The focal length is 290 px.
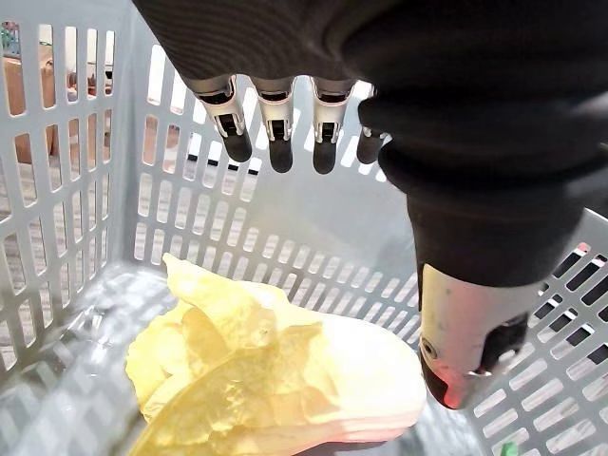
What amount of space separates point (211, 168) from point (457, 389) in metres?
0.21

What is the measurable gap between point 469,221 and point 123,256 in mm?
288

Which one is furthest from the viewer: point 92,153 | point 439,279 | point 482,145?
point 92,153

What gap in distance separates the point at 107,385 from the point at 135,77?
0.687ft

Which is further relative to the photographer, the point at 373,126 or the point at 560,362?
the point at 560,362

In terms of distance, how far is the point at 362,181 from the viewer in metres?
0.23

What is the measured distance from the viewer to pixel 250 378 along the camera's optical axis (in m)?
0.15

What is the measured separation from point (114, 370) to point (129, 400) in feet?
0.08

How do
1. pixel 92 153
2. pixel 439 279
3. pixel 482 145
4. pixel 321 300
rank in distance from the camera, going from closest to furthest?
pixel 482 145
pixel 439 279
pixel 92 153
pixel 321 300

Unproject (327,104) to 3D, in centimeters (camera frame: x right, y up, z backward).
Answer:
(0.8, 6.6, -14.4)

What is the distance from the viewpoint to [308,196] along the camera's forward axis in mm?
236

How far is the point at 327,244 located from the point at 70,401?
20.6 cm

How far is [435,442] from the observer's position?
22.7 centimetres

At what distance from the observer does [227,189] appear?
0.772 feet

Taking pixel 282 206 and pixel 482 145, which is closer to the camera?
pixel 482 145

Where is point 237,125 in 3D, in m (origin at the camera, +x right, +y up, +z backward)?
(-0.039, 0.057, -0.148)

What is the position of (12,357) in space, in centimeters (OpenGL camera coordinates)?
(-18.4, -7.4, -17.4)

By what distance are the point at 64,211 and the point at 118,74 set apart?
96 mm

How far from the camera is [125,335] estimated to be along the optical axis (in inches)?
8.65

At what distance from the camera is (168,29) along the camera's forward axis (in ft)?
0.25

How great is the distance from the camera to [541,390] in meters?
0.22

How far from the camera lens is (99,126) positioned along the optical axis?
0.19 metres
